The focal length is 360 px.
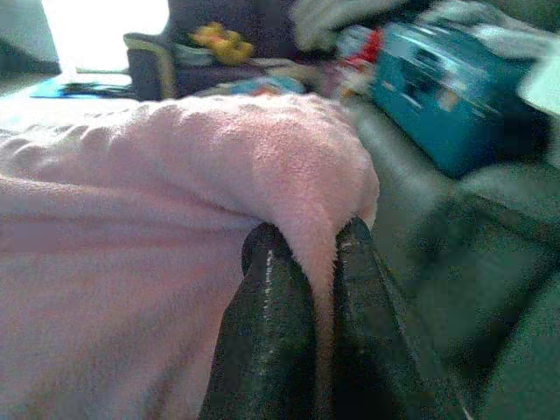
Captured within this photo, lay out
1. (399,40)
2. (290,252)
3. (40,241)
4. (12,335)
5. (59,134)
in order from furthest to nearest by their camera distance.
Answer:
(399,40), (59,134), (40,241), (12,335), (290,252)

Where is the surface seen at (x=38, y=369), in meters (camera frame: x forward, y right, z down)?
(0.084, -0.058, 0.039)

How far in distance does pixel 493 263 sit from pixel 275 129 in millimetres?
719

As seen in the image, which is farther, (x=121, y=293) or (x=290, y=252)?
(x=121, y=293)

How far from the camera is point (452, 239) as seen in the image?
75.6 centimetres

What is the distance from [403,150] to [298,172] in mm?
942

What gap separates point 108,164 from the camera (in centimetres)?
11.6

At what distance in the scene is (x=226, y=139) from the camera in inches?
3.65

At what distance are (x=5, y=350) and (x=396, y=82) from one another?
3.608 feet

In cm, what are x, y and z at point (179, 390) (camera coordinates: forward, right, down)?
(8.1, -2.3, 4.3)

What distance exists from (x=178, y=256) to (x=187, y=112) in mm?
46

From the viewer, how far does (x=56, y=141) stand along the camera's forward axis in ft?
0.441

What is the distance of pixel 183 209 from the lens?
0.344 feet

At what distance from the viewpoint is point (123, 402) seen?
81 mm

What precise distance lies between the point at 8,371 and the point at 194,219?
0.057 metres

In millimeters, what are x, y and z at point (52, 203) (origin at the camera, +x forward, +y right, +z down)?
(111, -72, 0)

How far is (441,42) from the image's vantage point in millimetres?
891

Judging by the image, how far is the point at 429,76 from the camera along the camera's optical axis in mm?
882

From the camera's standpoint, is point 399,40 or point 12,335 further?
point 399,40

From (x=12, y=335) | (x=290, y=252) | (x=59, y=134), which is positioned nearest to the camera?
(x=290, y=252)

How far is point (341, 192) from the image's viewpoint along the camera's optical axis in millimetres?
79

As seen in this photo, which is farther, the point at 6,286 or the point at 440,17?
the point at 440,17

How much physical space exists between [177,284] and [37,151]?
0.262 feet
